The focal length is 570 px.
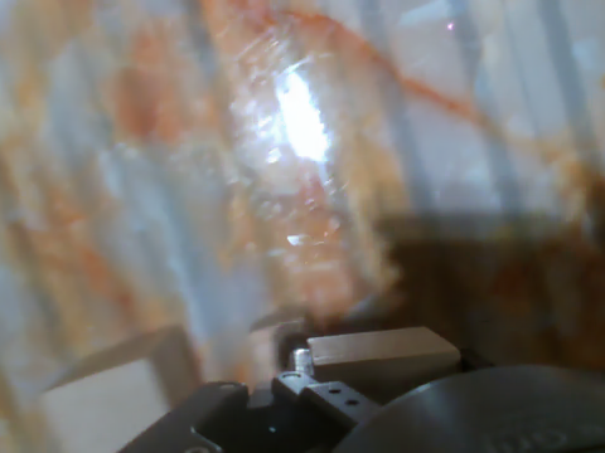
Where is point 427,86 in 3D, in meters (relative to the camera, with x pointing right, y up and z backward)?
(0.067, 0.075, -0.309)

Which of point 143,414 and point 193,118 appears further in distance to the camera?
point 193,118

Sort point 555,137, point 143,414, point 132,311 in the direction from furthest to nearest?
point 132,311 → point 555,137 → point 143,414

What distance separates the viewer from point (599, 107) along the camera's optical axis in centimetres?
30.6

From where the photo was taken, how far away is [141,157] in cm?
32.0

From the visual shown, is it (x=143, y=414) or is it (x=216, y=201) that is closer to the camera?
(x=143, y=414)

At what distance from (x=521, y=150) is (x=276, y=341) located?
6.52 inches

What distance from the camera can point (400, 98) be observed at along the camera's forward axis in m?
0.310

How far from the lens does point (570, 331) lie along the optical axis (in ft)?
1.048

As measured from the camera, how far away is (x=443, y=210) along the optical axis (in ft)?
1.035

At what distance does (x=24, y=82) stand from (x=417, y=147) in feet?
0.731

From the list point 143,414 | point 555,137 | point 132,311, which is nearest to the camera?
point 143,414

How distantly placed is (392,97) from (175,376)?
189 mm

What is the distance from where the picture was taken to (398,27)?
1.004 feet

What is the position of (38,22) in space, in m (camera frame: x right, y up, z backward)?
(-0.147, 0.114, -0.315)

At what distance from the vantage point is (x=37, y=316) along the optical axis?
0.333 metres

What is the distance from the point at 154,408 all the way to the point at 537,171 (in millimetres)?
232

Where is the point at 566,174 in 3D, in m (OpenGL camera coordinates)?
(0.141, 0.028, -0.310)

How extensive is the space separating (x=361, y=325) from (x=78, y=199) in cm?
17.7

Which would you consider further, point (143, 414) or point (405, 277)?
point (405, 277)

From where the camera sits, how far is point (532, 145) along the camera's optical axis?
310 millimetres

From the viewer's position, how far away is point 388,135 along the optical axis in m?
0.313

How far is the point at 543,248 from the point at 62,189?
271mm
